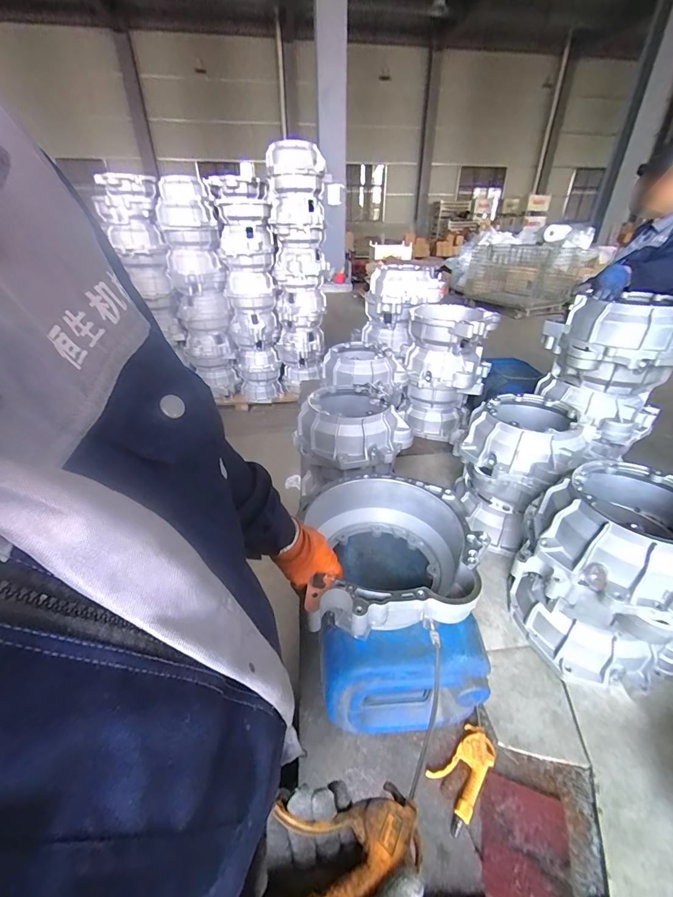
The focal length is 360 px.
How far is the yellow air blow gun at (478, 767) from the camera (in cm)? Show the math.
Edge pixels: (492, 741), (452, 836)
Real span ≈ 18.0 cm
Span in the image = √((492 − 452)² + (836 − 741)²) = 103 px
Depth = focal length × real span / span in the image = 360 × 18.0 / 103 = 62.9 cm
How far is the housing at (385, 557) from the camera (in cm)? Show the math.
Edge pixels: (305, 604), (476, 604)
Real span ≈ 32.9 cm
Span in the image = 476 − 305 = 171 px
Depth = focal length × real span / span in the image = 360 × 32.9 / 171 = 69.3 cm
